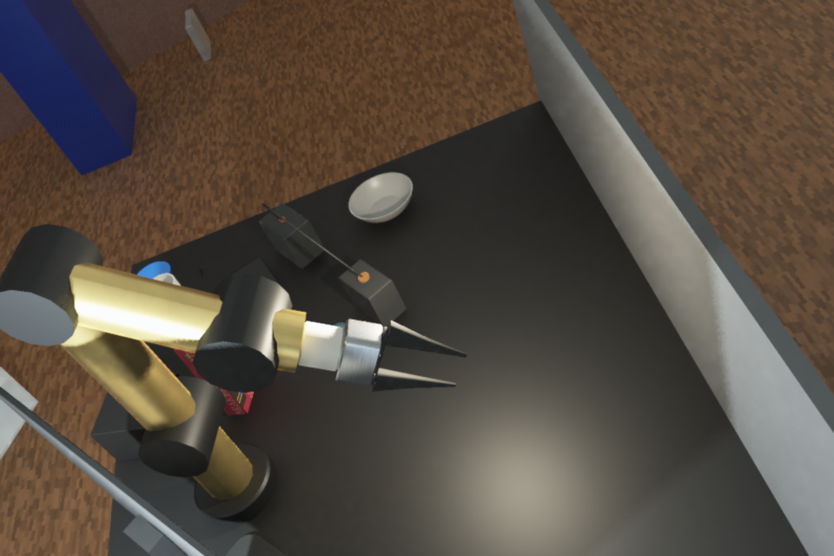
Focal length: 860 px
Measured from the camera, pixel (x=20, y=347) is 3.37 meters away.
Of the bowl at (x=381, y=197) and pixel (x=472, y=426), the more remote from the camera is the bowl at (x=381, y=197).
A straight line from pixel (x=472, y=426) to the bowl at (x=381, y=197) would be 0.62 meters long.
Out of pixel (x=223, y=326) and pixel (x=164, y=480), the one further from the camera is pixel (x=164, y=480).
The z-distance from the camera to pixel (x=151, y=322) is 1.02 meters.
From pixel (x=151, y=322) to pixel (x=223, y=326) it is 0.09 meters.
